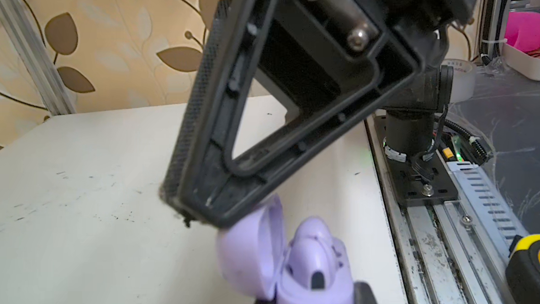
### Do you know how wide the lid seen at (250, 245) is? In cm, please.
1.9 cm.

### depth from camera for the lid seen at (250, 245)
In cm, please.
7.8 cm.

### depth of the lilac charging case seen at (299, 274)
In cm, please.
8.0 cm.

